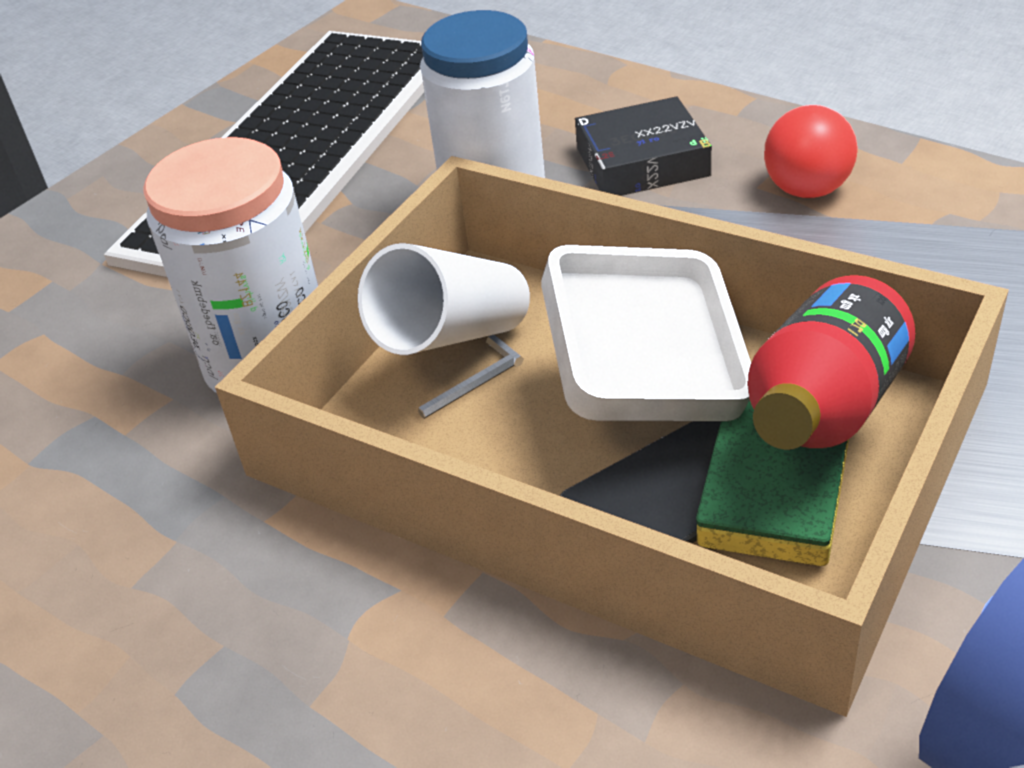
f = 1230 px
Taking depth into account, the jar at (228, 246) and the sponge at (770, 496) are 13.4 inches apart.
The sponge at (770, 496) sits 26.3 inches from the camera.
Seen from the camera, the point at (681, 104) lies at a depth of 38.5 inches.
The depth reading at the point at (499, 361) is 31.6 inches.
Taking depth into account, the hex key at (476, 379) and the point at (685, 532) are 7.2 inches apart.
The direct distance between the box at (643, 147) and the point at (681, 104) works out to 2.7 inches.
